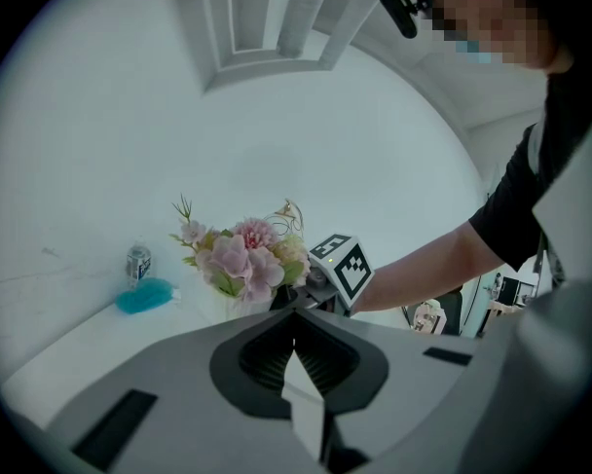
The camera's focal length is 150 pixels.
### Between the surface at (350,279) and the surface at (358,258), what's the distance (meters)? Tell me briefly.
Straight line: 0.030 metres.

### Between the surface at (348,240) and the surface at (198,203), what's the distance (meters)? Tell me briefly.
Straight line: 0.503 metres.

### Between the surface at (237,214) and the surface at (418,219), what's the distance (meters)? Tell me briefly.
Straight line: 0.916 metres.

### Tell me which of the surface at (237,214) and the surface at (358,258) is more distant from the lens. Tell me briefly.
Farther: the surface at (237,214)

